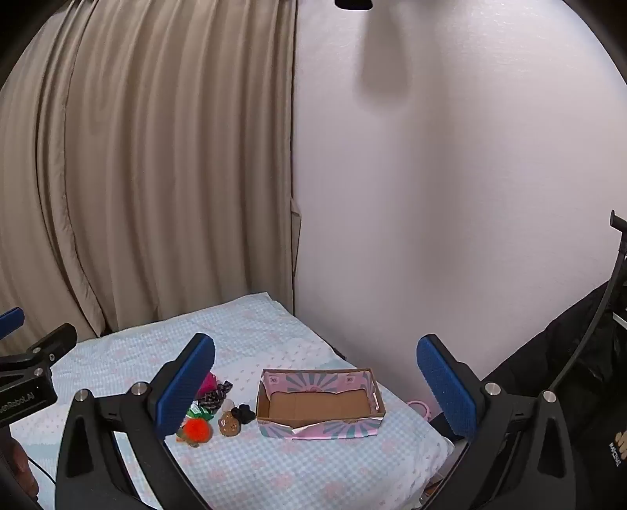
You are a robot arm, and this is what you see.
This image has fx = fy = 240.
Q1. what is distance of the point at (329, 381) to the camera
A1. about 611mm

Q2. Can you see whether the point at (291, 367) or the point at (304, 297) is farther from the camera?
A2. the point at (304, 297)

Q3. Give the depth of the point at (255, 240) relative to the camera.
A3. about 1150mm

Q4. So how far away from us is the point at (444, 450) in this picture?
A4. about 403mm

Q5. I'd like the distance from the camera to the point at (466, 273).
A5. about 532mm

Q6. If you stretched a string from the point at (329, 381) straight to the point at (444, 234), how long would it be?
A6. about 505mm

